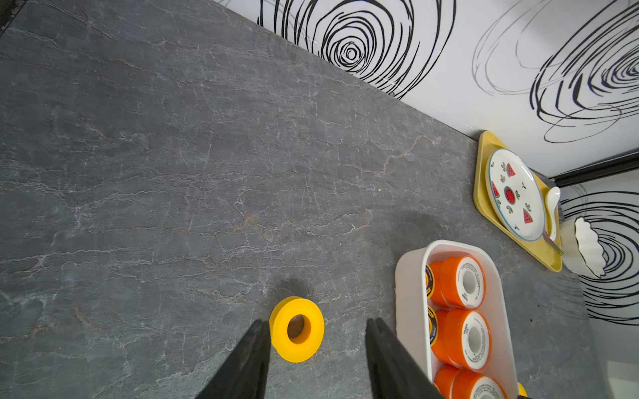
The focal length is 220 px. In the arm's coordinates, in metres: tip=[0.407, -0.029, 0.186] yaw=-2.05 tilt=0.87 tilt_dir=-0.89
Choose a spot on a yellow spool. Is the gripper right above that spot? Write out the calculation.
Yellow spool: at (296, 349)
Where the gripper would land: (249, 297)
Gap right in the image ≈ 0.047 m
Gap up in the image ≈ -0.048 m
Image right, in the arm's axes = (cos(yaw), sin(yaw)) = (cos(-2.05), sin(-2.05)) = (-0.461, -0.887)
Image up, in the arm's axes = (-sin(yaw), cos(yaw)) = (0.887, -0.461)
Move = gap right × image right + gap up × image up = 0.047 × (-0.461, -0.887) + (-0.048) × (0.887, -0.461) = (-0.064, -0.020) m
Target = tip + move = (0.407, -0.029) + (-0.064, -0.020) = (0.343, -0.049) m
Distance to move = √((-0.064)² + (-0.020)²) = 0.067 m
Lined up (within 0.02 m)? 0.067 ≥ 0.02, so no
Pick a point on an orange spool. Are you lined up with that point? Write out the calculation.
Orange spool: at (458, 273)
Where the gripper would land: (249, 297)
Gap right in the image ≈ 0.281 m
Gap up in the image ≈ 0.025 m
Image right, in the arm's axes = (cos(yaw), sin(yaw)) = (cos(-2.05), sin(-2.05)) = (-0.461, -0.887)
Image up, in the arm's axes = (-sin(yaw), cos(yaw)) = (0.887, -0.461)
Move = gap right × image right + gap up × image up = 0.281 × (-0.461, -0.887) + 0.025 × (0.887, -0.461) = (-0.107, -0.261) m
Target = tip + move = (0.407, -0.029) + (-0.107, -0.261) = (0.300, -0.290) m
Distance to move = √((-0.107)² + (-0.261)²) = 0.282 m
Lined up (within 0.02 m)? 0.282 ≥ 0.02, so no
